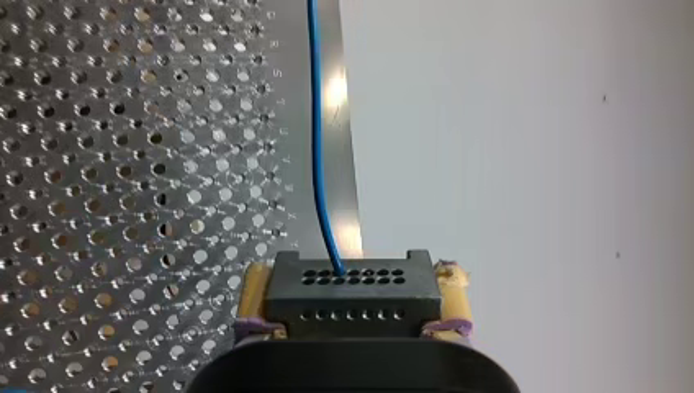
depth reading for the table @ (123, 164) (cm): 31.9
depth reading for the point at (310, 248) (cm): 36.0
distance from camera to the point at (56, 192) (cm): 30.7
